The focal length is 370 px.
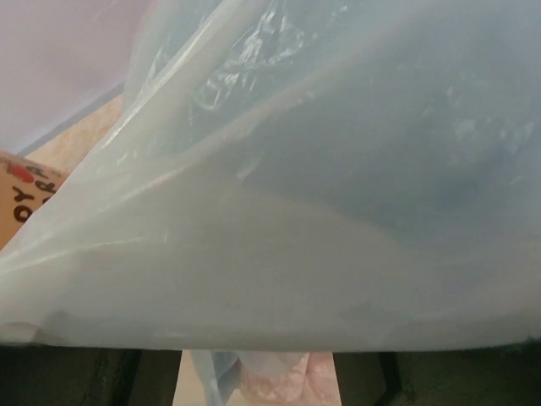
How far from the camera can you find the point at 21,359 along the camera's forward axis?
0.044m

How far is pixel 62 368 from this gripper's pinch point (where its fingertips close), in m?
0.099

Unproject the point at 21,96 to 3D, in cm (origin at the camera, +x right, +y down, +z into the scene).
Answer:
(-38.1, -16.3, 54.9)

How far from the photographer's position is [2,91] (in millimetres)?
534

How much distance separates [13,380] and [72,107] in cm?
64.2

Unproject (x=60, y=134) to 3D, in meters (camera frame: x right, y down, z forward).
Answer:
(-0.348, -0.114, 0.597)

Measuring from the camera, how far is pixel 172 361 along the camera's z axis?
0.117 meters

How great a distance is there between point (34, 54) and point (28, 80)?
0.053 metres

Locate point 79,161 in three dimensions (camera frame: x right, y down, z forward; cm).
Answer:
(-29.4, -6.5, 55.8)

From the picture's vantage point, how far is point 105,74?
21.72 inches

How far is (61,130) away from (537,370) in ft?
2.266

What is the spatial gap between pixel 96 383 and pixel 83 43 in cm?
54.8

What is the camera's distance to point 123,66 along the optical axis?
547 millimetres

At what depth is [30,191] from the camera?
0.988 ft

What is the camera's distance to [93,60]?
527 mm

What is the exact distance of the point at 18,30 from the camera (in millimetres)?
452

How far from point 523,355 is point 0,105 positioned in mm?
700

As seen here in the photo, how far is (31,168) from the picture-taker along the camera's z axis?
32.6 cm
